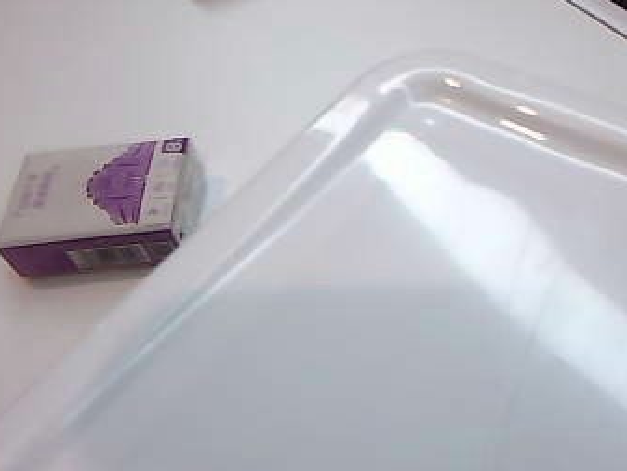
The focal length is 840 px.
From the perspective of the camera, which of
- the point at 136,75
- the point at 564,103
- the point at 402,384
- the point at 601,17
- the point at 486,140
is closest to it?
the point at 402,384

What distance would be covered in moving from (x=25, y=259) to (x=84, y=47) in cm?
16.7

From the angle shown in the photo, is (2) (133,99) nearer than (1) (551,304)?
No

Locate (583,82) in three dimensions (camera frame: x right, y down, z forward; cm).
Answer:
(12.5, -7.1, 38.4)

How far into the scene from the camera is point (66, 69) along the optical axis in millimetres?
470

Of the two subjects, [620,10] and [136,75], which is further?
[136,75]

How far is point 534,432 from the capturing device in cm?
24.4

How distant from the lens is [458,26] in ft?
1.41

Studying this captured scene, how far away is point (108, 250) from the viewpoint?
13.82 inches

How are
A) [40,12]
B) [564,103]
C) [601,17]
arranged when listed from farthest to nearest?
1. [40,12]
2. [601,17]
3. [564,103]

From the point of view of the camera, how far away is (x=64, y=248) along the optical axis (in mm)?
351

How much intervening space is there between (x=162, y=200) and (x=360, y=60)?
13.7 centimetres

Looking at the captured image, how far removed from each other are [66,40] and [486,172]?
27.7 cm

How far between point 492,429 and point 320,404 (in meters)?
0.05

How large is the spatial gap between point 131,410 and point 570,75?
24.8cm

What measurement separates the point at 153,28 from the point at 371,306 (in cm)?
26.3

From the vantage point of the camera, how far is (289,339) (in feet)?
0.92

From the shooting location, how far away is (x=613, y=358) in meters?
0.26

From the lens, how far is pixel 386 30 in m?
0.44

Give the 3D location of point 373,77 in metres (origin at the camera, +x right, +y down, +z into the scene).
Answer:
(0.029, -0.076, 0.407)

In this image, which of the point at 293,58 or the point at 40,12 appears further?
the point at 40,12

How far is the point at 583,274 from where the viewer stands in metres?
0.28

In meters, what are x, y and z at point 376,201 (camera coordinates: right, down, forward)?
(0.024, -0.013, 0.320)
